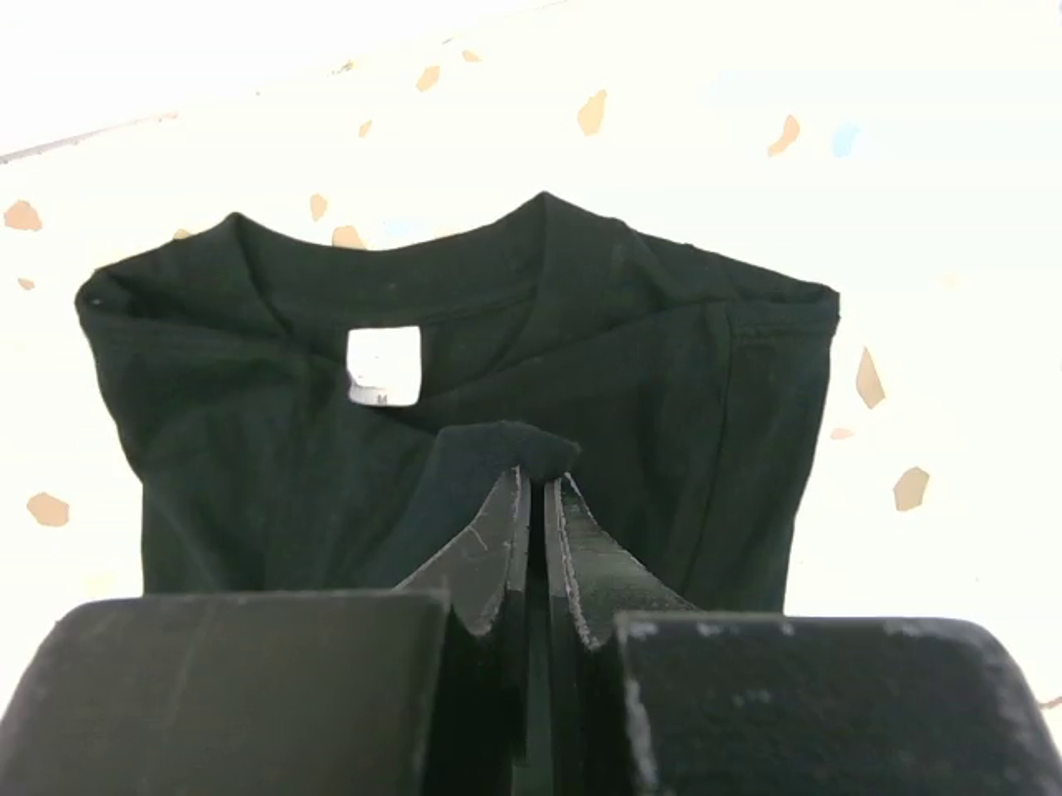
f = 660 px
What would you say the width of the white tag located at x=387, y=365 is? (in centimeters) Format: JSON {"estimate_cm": 2.9}
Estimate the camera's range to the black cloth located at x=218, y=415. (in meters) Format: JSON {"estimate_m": 0.248}
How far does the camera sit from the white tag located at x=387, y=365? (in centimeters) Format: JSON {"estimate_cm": 25.2}
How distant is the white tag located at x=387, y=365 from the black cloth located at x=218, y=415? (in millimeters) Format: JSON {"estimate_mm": 67}
